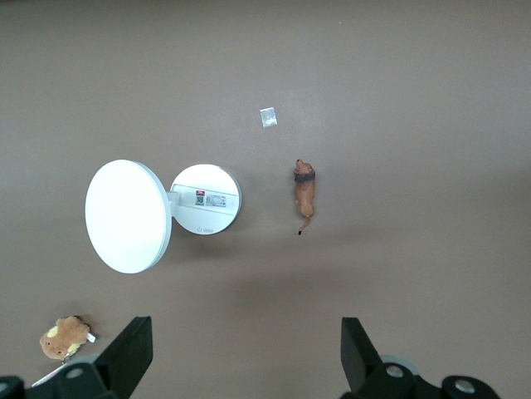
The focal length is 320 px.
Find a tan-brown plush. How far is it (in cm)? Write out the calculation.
Position in the image: (65, 337)
Edges: (54, 325), (76, 351)
Size in pixels = sqrt((76 - 54)**2 + (351 - 325)**2) = 34 px
True size ~ 6.2 cm
Depth = focal length * true size / size in pixels = 320 * 6.2 / 34 = 58.4 cm
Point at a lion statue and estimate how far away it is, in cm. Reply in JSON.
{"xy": [305, 190], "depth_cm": 51.4}
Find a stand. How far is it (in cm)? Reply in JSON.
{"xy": [205, 199], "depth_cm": 54.4}
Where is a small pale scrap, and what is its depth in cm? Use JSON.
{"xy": [268, 116], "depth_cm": 55.5}
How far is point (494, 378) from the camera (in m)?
0.59
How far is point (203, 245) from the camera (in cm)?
58.6
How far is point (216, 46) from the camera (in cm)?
54.6
